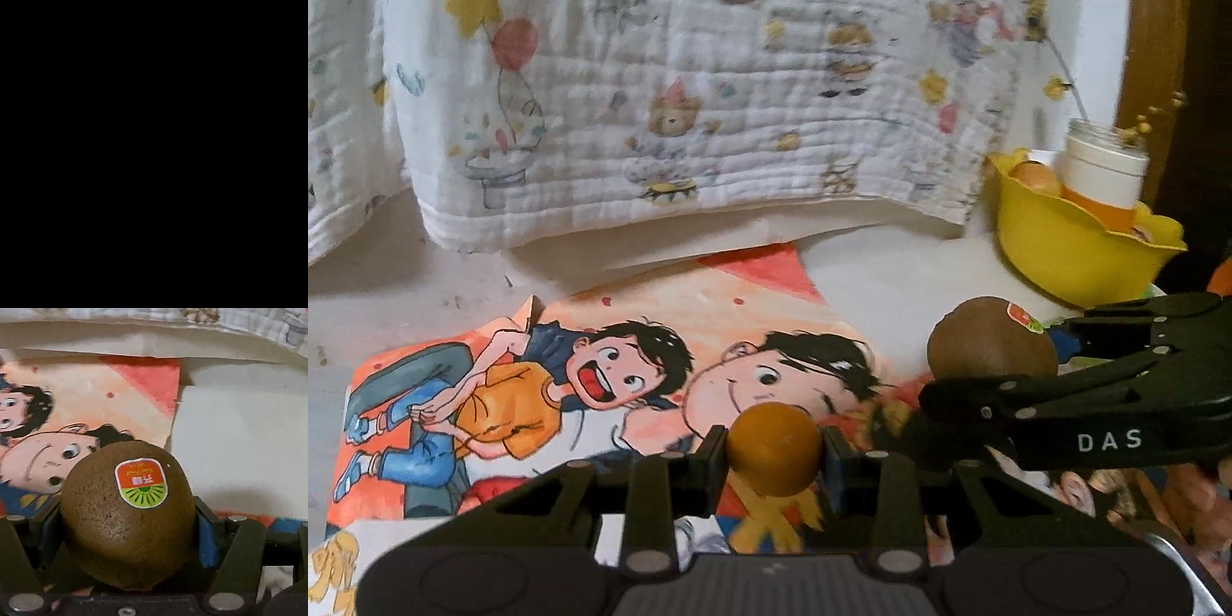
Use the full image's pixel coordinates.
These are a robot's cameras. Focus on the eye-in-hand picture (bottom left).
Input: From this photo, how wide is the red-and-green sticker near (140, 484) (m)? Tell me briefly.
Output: The red-and-green sticker near (140, 484) is roughly 0.016 m across.
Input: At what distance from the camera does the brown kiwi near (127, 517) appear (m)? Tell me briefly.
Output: In this image, the depth of the brown kiwi near (127, 517) is roughly 0.105 m.
